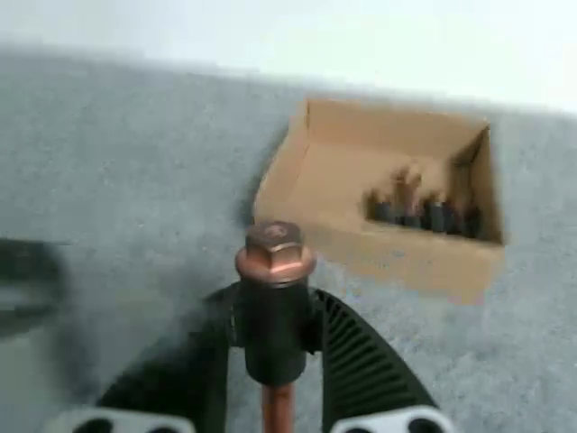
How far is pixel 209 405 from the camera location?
0.266 ft

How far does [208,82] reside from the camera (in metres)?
0.48

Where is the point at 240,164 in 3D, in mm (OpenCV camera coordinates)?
(-54, -48, 374)

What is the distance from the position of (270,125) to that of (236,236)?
15.4 cm

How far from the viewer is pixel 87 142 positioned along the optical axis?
0.40 meters

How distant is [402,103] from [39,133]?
0.38 m

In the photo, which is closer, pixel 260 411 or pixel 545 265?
pixel 260 411

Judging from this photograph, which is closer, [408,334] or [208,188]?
[408,334]

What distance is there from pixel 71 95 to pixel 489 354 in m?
0.48

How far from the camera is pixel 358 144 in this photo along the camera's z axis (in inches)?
15.19

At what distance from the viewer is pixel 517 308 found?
0.887 feet

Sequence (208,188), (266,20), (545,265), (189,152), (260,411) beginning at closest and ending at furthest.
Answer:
(260,411) → (545,265) → (208,188) → (189,152) → (266,20)

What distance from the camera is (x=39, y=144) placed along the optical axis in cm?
39.2

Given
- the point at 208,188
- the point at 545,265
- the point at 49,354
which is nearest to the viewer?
the point at 49,354

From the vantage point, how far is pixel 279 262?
106 millimetres

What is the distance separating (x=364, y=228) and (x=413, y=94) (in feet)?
0.90

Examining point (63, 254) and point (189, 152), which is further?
point (189, 152)

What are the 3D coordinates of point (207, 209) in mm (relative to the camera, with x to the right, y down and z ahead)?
(-75, -6, 333)

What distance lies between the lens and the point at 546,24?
0.39m

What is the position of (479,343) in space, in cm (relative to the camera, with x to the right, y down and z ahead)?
(11.1, 7.8, 25.3)

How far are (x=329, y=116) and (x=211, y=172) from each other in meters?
0.12

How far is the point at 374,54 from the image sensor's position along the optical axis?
0.45 m

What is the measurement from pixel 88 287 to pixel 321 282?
15.9cm
